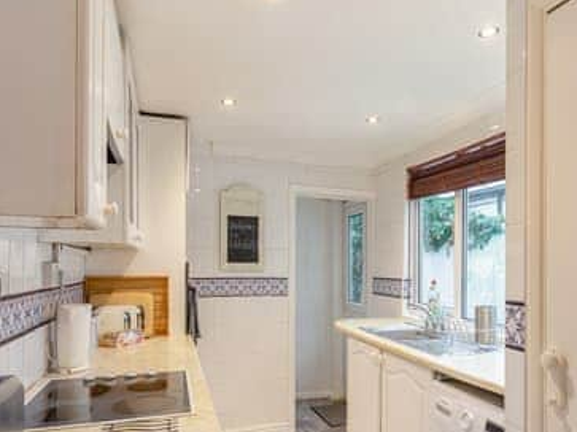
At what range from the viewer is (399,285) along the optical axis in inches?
121

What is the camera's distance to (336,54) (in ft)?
6.03

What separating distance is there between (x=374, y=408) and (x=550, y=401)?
1249mm

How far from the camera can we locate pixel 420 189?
294 centimetres

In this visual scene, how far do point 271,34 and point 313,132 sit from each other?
1.19 metres

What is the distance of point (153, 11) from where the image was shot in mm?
1599

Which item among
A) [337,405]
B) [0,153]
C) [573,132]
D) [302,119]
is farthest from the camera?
[337,405]

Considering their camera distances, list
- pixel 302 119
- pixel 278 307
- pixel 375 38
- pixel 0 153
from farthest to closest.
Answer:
1. pixel 278 307
2. pixel 302 119
3. pixel 375 38
4. pixel 0 153

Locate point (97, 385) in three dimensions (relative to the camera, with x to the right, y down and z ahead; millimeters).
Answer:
(-639, 583, 1469)

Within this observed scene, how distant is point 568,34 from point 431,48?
2.31 ft

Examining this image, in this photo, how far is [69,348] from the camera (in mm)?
1664

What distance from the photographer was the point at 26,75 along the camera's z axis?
0.81 m

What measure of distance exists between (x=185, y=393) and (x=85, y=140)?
87 centimetres

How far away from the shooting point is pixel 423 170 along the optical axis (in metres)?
2.92

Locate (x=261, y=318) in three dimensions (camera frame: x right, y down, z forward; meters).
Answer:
(-0.18, 0.78, 3.16)

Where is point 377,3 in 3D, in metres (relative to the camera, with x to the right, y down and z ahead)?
(0.30, -0.68, 1.47)

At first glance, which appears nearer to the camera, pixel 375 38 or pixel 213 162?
pixel 375 38

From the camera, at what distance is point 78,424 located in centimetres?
110

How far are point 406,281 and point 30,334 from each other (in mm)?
2318

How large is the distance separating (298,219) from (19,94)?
352 cm

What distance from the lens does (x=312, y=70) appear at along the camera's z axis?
1996 millimetres

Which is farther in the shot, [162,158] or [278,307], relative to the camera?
[278,307]
